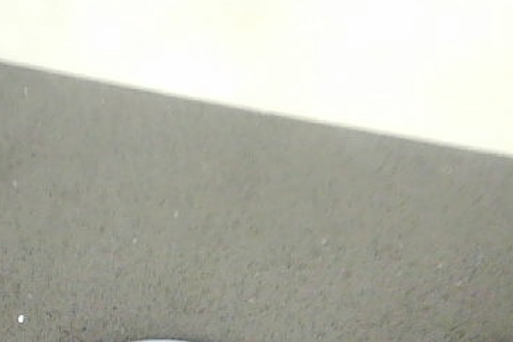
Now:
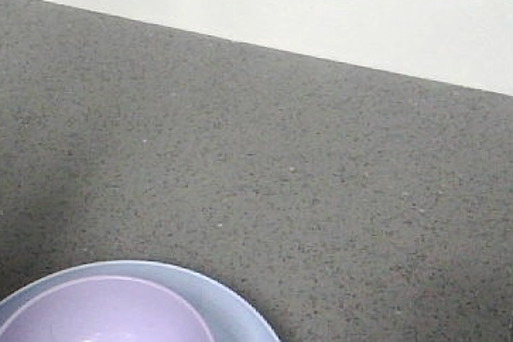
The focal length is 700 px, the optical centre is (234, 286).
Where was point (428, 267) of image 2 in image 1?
out of view
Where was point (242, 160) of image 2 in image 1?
[273, 233]
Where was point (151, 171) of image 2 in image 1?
[182, 245]
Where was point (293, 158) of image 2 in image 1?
[325, 230]
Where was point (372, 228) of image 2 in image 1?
[407, 302]
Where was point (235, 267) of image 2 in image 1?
out of view
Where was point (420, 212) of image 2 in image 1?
[457, 285]
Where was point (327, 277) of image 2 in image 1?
out of view
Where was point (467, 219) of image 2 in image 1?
[506, 293]
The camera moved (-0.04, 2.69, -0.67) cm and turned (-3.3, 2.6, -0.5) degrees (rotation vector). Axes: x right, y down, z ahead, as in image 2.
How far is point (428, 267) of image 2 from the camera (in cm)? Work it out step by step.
In image 1: out of view, so can't triangulate
Estimated depth ≈ 50.2 cm
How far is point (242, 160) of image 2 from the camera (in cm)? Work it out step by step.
In image 1: (273, 233)
Lens distortion: small
Corrected for the turn = (273, 233) rotated by (3.3, -2.6, 0.5) degrees = (242, 193)
Disparity in y = 193 - 160 = 33 px
Pixels from centre = 193 - 286 = -93 px
Depth = (focal length · move down - pixels from centre · move ahead) / disparity = (700 · 2.69 - (-93) · (-0.67)) / 33 = (1883 - 62.31) / 33 = 1820.69 / 33 = 55.2 cm
